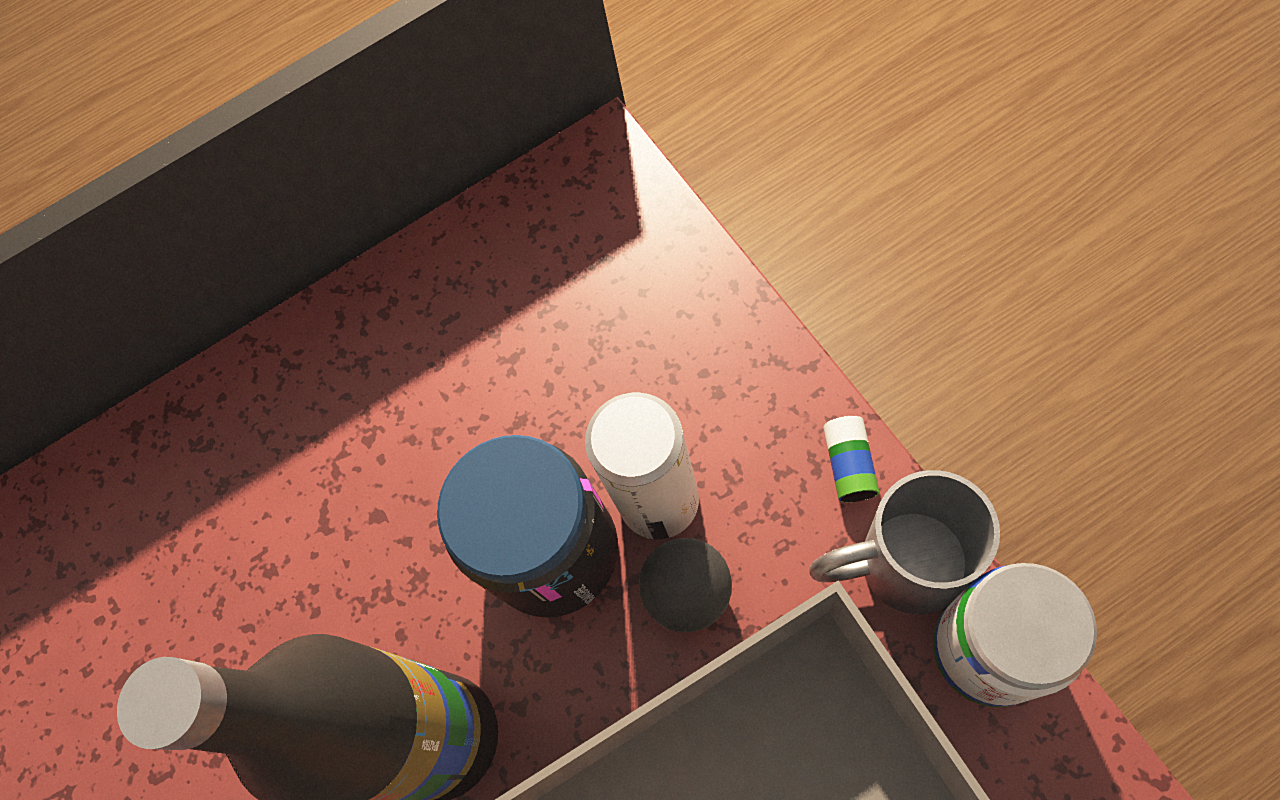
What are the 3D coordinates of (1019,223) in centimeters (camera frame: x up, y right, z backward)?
(26.5, 57.0, -146.9)

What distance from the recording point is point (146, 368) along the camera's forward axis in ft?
2.404

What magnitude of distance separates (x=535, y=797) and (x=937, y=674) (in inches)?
9.83

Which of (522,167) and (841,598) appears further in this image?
(522,167)

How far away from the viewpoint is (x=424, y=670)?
520 mm

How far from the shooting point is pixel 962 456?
53.28 inches

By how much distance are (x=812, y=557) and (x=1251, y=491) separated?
96.5cm

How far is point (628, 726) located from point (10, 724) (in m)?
0.427

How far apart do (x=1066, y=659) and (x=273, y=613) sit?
0.485 m

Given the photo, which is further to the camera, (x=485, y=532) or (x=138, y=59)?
(x=138, y=59)

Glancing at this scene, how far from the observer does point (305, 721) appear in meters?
0.395

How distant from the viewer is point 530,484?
21.16 inches

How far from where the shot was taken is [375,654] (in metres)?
0.458

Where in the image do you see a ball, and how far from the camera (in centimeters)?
[685,585], 56.8 centimeters

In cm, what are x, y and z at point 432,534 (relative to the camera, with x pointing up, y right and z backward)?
(-9.0, -14.0, -65.8)

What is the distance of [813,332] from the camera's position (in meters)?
1.448

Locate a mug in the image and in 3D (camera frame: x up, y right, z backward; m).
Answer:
(923, 541), at (-0.088, 0.177, -0.612)

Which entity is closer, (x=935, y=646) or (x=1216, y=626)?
(x=935, y=646)

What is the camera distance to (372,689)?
1.414ft
